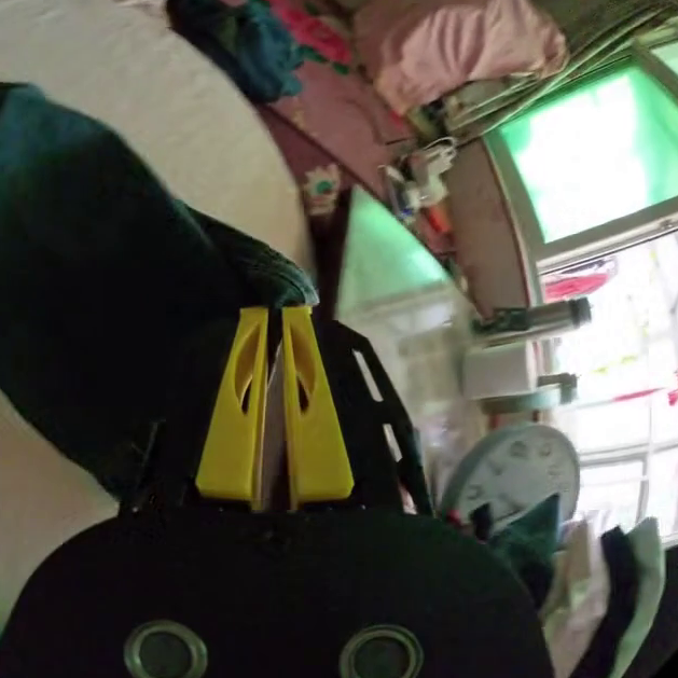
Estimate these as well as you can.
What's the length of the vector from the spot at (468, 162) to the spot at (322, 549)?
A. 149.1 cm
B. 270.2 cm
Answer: A.
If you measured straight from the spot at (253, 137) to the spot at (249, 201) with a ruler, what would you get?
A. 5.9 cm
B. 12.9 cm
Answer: B.
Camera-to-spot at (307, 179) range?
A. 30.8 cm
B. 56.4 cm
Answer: B.
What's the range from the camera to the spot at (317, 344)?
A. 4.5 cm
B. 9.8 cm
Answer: B.
